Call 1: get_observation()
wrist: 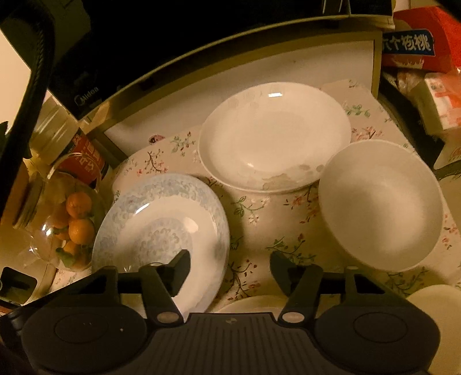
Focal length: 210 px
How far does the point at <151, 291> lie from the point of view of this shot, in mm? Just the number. 69
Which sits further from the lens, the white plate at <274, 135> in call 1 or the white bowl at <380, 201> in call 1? white plate
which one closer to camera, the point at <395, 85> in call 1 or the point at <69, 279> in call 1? point at <69, 279> in call 1
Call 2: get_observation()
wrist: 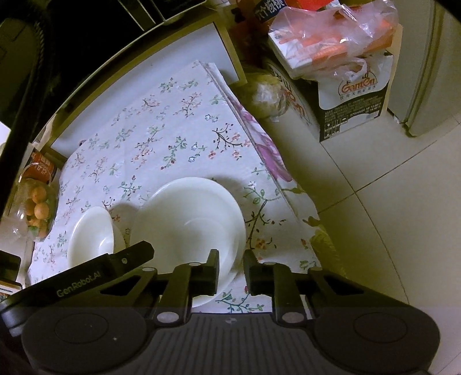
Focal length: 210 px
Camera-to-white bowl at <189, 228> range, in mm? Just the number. 195
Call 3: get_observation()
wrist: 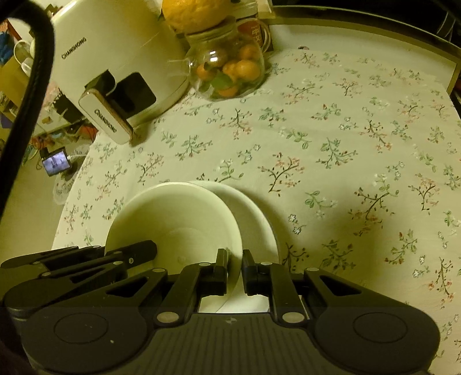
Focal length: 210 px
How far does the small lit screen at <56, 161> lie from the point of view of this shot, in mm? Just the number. 576
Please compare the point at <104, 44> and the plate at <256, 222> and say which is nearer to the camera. plate at <256, 222>
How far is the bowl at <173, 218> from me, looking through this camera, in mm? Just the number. 181
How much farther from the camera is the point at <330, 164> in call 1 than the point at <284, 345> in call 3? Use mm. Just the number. 115
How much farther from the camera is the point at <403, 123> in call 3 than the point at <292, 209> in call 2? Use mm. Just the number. 41
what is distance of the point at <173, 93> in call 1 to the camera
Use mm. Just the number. 276
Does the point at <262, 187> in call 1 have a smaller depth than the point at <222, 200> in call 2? no
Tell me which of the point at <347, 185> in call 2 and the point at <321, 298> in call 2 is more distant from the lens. point at <347, 185> in call 2
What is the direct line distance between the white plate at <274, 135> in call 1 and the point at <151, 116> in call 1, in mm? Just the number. 193
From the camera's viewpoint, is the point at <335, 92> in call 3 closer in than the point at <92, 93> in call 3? no
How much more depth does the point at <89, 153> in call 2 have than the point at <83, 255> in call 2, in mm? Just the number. 129
